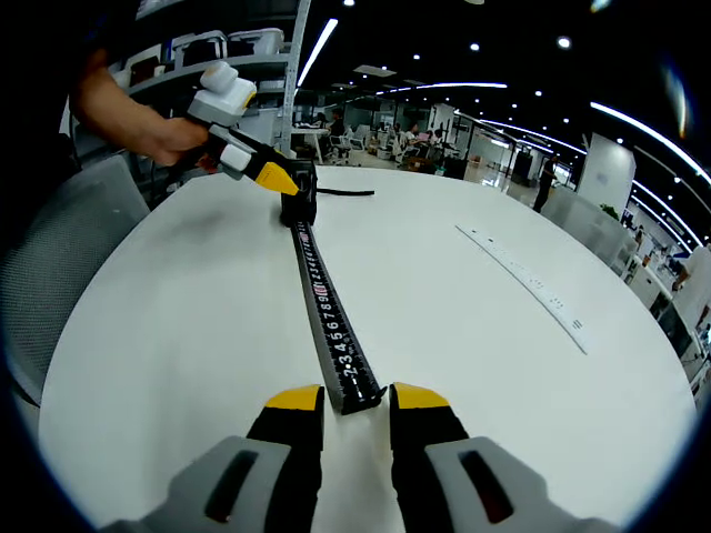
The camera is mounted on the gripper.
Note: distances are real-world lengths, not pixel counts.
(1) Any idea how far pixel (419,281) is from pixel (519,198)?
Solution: 5.26 m
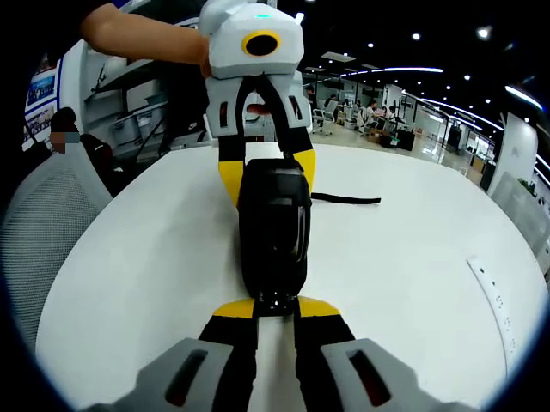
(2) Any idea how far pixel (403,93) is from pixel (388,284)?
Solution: 6.39 m
